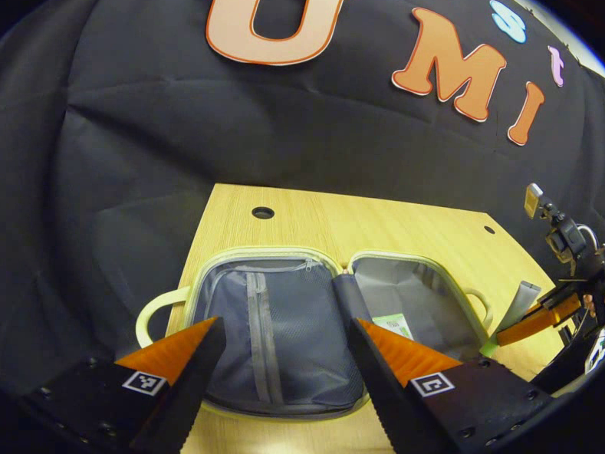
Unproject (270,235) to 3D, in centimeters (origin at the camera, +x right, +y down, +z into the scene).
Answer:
(-7.5, 2.1, 56.5)

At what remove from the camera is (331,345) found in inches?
11.60

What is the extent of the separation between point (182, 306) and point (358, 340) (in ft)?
0.957

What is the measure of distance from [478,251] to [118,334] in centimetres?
132.8

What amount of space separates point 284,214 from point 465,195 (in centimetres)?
69.3

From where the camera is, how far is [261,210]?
642 mm

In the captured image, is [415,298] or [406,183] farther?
[406,183]

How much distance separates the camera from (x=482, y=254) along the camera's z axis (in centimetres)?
63.7

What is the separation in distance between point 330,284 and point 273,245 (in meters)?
0.192

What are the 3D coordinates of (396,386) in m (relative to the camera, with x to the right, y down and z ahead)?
(0.039, 0.073, 0.074)

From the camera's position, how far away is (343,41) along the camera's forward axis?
0.393m

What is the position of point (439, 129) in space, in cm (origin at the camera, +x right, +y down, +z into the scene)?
(40.3, -31.5, 57.9)

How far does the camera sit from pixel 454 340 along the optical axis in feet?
1.043

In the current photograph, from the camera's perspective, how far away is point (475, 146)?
615 mm

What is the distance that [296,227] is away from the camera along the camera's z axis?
0.606 m

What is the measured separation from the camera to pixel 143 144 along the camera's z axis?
20.14 inches

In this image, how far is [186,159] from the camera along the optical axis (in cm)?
59.2

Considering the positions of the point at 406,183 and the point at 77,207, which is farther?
the point at 406,183

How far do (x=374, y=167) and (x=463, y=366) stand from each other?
0.694 m

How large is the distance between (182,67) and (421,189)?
2.666 feet
